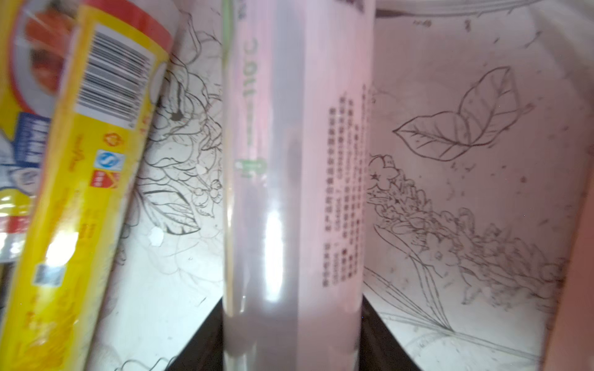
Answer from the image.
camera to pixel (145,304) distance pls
Depth: 14.0 centimetres.

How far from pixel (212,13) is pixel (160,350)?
Around 20.8 centimetres.

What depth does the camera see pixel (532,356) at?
I'd estimate 11.4 centimetres.

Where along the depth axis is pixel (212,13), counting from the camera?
Around 13.0 centimetres.

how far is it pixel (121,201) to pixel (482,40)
It's about 21.9 centimetres.

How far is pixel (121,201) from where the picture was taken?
12.1 centimetres, roughly.

